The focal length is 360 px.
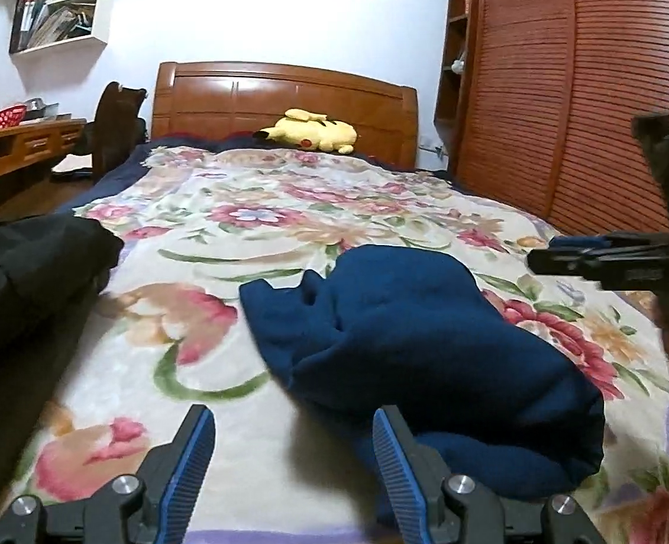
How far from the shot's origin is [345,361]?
17.8cm

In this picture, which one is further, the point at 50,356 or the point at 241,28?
the point at 241,28

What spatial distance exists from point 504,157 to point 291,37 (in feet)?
4.184

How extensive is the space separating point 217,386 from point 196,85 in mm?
1855

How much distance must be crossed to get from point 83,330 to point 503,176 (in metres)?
1.617

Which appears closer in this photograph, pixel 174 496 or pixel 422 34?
pixel 174 496

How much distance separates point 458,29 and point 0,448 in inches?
99.83

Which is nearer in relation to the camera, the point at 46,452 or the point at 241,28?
the point at 46,452

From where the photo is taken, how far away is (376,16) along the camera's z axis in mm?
1765

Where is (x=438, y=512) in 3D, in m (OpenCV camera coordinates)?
(0.024, 0.051, 0.064)

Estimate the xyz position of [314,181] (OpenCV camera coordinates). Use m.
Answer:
(-0.066, -0.332, 1.302)

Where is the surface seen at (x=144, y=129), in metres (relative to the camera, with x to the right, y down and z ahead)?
(-0.968, -0.786, 1.624)

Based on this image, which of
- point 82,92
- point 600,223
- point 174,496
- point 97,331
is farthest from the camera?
point 82,92

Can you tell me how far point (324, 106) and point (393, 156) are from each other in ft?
1.562

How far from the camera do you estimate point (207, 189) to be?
3.013 ft

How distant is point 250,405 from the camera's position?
0.255 m

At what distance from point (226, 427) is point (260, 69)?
194.5 cm

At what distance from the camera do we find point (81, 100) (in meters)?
1.526

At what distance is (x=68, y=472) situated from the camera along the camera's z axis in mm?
149

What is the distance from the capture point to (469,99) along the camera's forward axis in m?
1.644

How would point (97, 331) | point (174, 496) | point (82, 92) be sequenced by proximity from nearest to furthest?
point (174, 496)
point (97, 331)
point (82, 92)

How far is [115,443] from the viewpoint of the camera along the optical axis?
0.601 ft

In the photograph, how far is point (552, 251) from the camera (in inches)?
8.22
